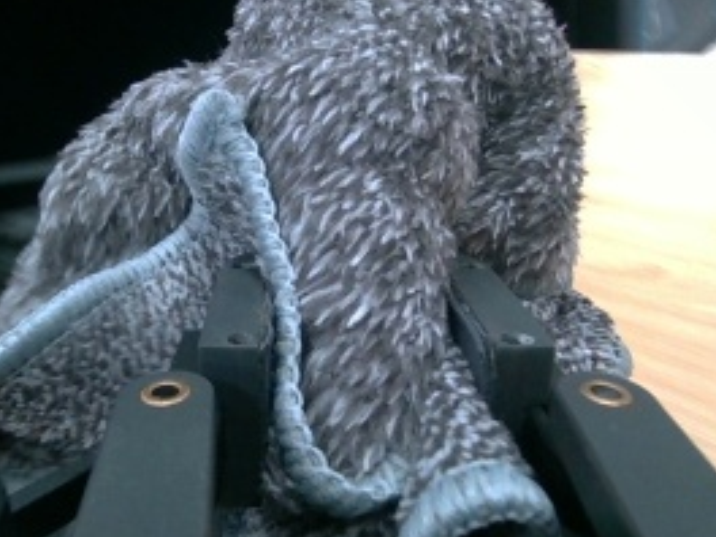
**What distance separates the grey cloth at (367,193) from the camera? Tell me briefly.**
Approximately 0.084 m.

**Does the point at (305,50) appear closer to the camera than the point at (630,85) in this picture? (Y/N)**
Y

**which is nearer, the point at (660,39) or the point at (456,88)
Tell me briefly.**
The point at (456,88), it seems.

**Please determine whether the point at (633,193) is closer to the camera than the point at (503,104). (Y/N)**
N

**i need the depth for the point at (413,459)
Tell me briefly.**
Around 0.074 m.

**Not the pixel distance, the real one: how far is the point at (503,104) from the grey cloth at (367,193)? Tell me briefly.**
About 0.033 m, straight-line.

